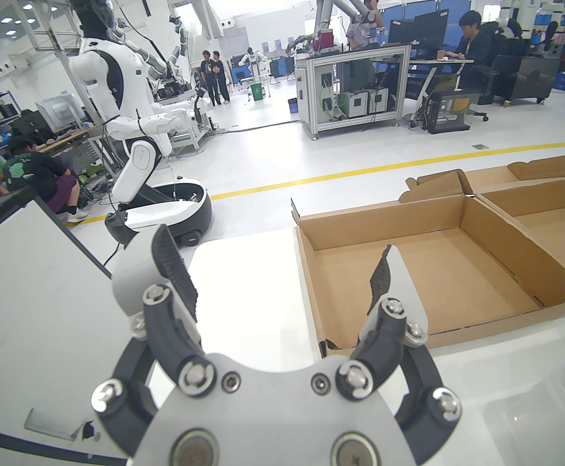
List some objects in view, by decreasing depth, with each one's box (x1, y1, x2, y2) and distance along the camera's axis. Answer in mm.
1. white desk: [238, 72, 271, 101]; 5659 mm
2. green trash bin: [250, 83, 263, 101]; 5653 mm
3. black office chair: [269, 60, 281, 84]; 5505 mm
4. black office chair: [285, 57, 295, 81]; 5412 mm
5. white humanoid robot: [238, 47, 267, 77]; 5258 mm
6. blue trash bin: [288, 98, 298, 114]; 4183 mm
7. black computer monitor: [388, 19, 414, 44]; 2426 mm
8. black office chair: [460, 22, 506, 121]; 2309 mm
9. white desk: [409, 59, 474, 121]; 2246 mm
10. black computer monitor: [413, 9, 449, 49]; 2055 mm
11. white humanoid robot: [70, 0, 211, 245]; 978 mm
12. brown cardboard box: [293, 193, 565, 355]; 311 mm

